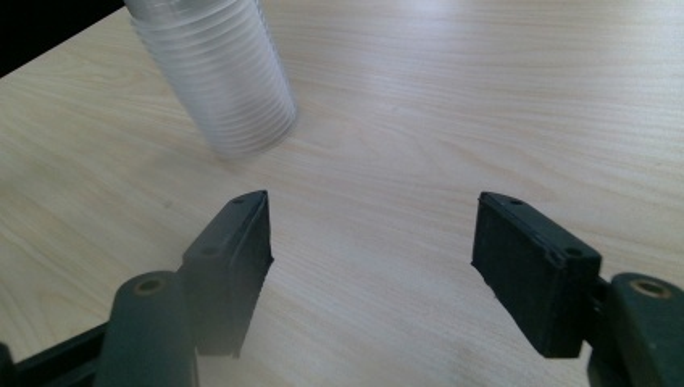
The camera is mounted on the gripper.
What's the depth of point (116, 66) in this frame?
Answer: 38.5 centimeters.
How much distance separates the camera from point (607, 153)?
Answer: 18.1 centimeters.
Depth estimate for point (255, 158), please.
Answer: 23.5 centimeters.
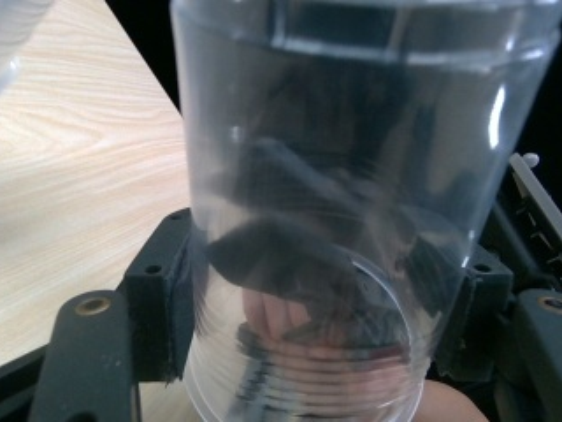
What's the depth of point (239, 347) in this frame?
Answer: 8.1 centimeters.
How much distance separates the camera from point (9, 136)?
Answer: 24.0 centimeters.
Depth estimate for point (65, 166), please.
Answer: 27.1 centimeters.
